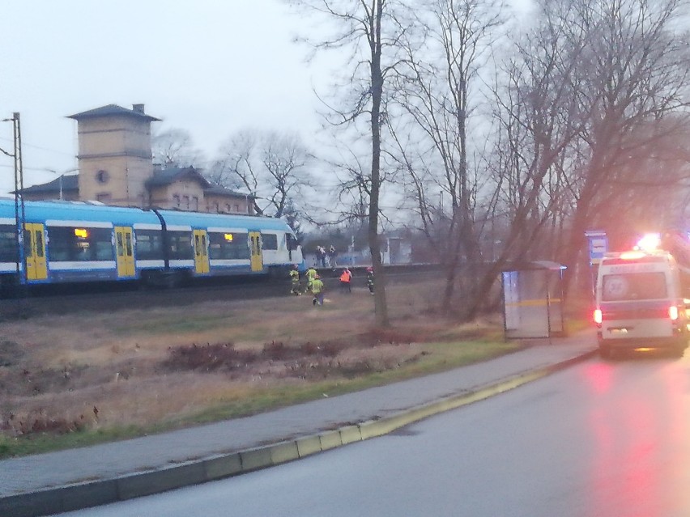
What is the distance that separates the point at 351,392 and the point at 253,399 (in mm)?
1701

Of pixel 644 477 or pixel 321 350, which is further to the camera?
pixel 321 350

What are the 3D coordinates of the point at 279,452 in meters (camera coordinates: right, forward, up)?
(-0.74, 10.29, -2.21)

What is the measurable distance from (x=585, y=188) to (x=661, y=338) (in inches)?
550

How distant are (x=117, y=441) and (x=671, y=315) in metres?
13.3

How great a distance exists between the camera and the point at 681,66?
31109 millimetres

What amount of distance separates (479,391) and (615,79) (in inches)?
790

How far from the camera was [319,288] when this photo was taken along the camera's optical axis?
38656 millimetres

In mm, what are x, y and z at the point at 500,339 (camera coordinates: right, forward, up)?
(4403, 25734, -2299)

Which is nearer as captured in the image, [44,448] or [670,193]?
[44,448]

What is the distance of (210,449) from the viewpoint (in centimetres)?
1018

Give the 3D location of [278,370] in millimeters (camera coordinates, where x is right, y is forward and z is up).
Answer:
(-1423, 19547, -2428)

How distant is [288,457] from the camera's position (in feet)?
34.0

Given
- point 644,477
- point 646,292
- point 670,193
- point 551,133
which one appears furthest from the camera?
point 670,193

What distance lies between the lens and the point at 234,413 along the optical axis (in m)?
13.2

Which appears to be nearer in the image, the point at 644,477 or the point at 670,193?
the point at 644,477

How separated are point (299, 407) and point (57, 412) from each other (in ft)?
14.2

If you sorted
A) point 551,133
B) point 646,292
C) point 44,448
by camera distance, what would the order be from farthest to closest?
point 551,133, point 646,292, point 44,448

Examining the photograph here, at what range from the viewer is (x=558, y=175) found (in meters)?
35.0

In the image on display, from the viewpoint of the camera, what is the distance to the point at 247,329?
2956 cm

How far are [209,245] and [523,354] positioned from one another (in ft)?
82.1

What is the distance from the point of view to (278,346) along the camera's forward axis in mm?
23953

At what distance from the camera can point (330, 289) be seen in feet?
165
